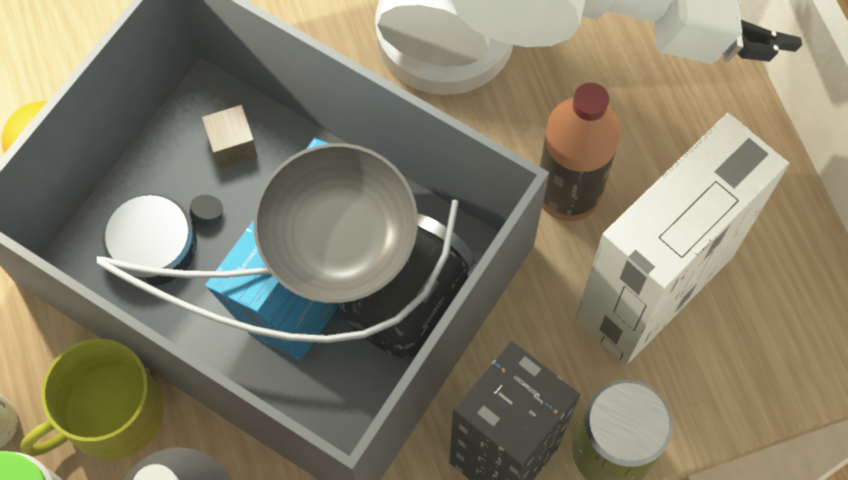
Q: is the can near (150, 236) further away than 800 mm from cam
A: Yes.
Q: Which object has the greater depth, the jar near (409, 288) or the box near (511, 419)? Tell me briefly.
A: The jar is the farther one.
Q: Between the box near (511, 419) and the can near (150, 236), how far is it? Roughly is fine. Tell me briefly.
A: The distance is about 420 mm.
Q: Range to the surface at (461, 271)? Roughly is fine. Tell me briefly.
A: About 1194 mm.
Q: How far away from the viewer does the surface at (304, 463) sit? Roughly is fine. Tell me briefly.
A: Maybe 1155 mm.
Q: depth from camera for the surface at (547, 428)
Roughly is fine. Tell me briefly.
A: 1008 mm or so.
